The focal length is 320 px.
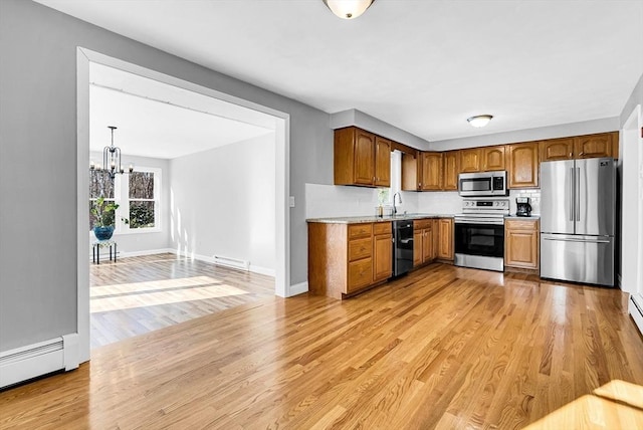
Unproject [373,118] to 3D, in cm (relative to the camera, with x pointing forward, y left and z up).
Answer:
(455, -73, 137)

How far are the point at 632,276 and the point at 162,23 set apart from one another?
5.55m

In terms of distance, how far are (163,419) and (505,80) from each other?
390 cm

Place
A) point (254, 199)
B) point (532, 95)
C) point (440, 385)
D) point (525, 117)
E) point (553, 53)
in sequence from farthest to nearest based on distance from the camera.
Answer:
point (254, 199)
point (525, 117)
point (532, 95)
point (553, 53)
point (440, 385)

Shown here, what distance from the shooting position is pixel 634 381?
77.4 inches

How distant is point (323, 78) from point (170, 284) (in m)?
3.43

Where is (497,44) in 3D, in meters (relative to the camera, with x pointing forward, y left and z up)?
(2.50, -1.37, 1.32)

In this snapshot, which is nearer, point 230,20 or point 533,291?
point 230,20

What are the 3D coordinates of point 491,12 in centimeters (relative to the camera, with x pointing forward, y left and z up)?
(209, -111, 131)

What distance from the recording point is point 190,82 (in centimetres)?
280

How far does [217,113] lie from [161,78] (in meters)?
0.89

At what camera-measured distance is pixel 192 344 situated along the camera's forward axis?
252 cm

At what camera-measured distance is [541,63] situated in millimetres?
2830

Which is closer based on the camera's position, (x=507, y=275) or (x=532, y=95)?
(x=532, y=95)

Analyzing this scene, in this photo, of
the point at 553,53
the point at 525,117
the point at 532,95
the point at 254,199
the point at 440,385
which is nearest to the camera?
the point at 440,385

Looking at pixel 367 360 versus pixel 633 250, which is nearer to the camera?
pixel 367 360

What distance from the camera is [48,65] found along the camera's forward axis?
206 centimetres

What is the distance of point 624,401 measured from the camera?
177 cm

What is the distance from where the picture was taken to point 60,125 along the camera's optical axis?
2115 mm

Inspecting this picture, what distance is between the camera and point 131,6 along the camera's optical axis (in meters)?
2.04

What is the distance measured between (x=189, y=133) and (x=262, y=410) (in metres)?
4.73

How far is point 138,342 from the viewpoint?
2.56 meters

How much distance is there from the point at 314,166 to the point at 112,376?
2.97 metres
